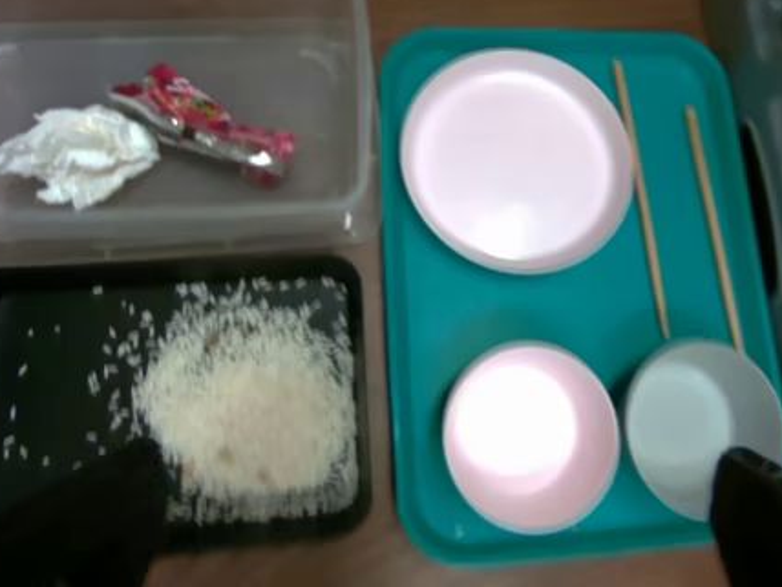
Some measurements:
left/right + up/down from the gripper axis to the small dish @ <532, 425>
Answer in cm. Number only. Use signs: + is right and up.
[7, -23]
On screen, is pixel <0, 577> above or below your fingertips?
below
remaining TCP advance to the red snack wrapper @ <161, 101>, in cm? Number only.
37
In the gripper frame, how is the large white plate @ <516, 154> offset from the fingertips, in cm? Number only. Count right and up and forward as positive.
[6, -6, 40]
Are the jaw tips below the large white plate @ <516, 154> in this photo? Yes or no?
yes
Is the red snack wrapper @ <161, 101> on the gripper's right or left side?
left
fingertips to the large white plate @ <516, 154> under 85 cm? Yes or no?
yes
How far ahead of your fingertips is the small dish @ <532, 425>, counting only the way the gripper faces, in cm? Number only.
26
